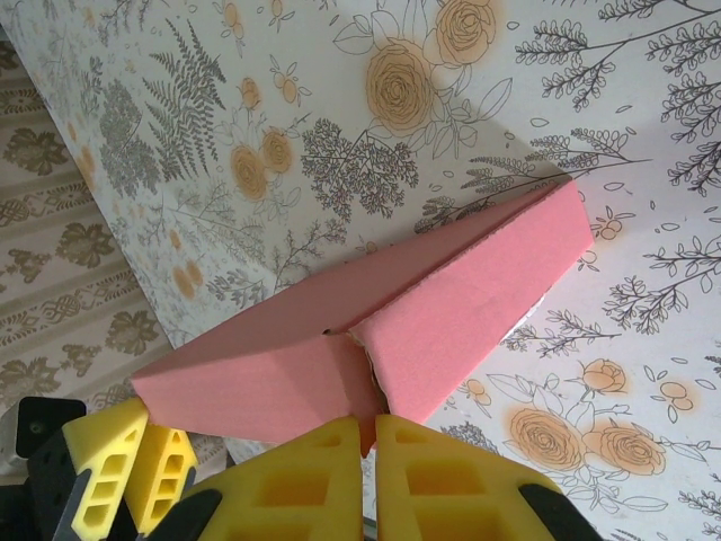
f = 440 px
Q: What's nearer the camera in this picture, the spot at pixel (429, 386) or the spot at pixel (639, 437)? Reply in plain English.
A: Of the spot at pixel (429, 386) and the spot at pixel (639, 437), the shallower in depth is the spot at pixel (429, 386).
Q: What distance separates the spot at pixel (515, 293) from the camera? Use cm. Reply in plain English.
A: In this image, the depth of the spot at pixel (515, 293) is roughly 13.7 cm.
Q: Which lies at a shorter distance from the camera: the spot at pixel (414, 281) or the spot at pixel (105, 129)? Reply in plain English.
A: Of the spot at pixel (414, 281) and the spot at pixel (105, 129), the one in front from the camera's view is the spot at pixel (414, 281).
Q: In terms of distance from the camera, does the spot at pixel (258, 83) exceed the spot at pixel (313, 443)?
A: Yes.
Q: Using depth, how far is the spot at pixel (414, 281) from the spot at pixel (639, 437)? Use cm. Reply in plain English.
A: Taking depth into account, the spot at pixel (414, 281) and the spot at pixel (639, 437) are 15.7 cm apart.
